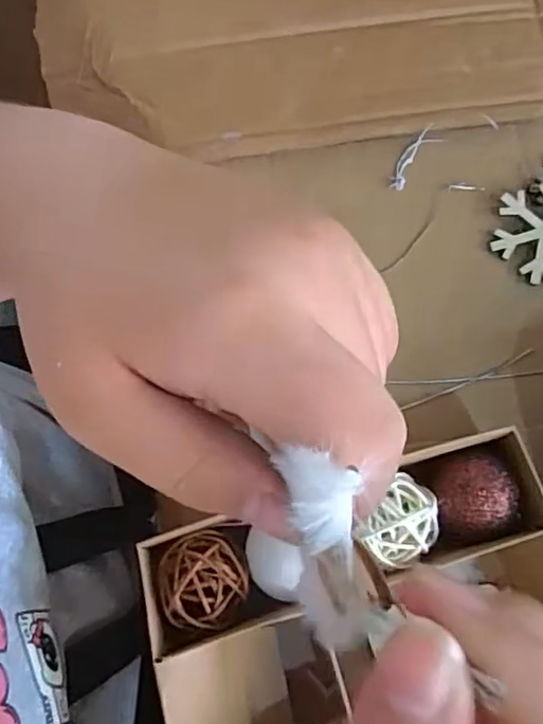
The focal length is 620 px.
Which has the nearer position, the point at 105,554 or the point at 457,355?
the point at 457,355

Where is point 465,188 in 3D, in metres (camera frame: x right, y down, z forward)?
(0.107, -0.096, 0.334)

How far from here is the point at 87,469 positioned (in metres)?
0.40

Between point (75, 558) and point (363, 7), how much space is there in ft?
1.13

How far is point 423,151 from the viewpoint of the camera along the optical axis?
1.110 feet

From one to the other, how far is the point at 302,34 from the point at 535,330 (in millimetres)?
212

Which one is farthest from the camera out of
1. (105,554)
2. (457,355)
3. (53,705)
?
(105,554)

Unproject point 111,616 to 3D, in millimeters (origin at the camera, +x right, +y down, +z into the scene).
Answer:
(-84, 134, 341)

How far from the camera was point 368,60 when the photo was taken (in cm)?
34.3

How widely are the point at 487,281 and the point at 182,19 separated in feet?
0.74

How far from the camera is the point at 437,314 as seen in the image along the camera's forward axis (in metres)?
0.32

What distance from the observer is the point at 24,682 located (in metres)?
0.24

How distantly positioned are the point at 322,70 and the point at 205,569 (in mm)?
270

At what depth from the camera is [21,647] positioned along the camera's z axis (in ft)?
0.80

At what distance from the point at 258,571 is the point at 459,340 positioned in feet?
0.50

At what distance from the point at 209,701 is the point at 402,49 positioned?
33.8 cm

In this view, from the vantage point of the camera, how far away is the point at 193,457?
0.13 meters

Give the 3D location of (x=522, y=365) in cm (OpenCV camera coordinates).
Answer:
(12.7, 0.1, 30.8)

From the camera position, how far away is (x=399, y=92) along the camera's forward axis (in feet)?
1.12

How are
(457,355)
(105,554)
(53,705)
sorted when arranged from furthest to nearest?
(105,554) → (457,355) → (53,705)

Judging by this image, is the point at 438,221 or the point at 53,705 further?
the point at 438,221

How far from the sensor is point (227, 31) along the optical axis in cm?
34.6
